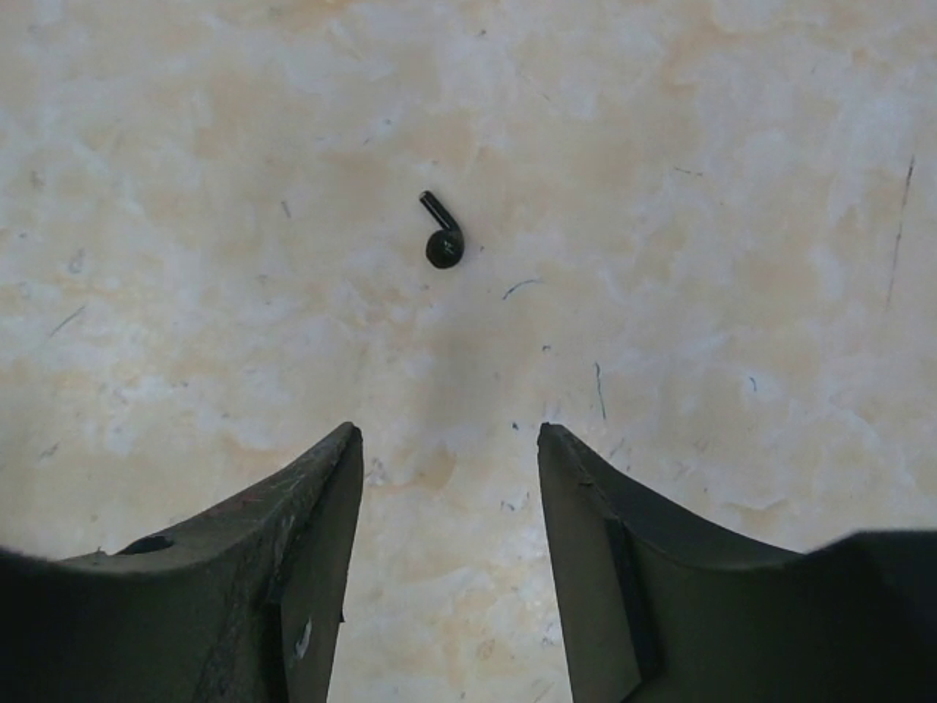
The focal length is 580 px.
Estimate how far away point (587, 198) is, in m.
0.242
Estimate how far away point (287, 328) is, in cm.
24.1
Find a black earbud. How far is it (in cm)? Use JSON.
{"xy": [442, 243], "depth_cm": 23.5}
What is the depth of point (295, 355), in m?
0.241
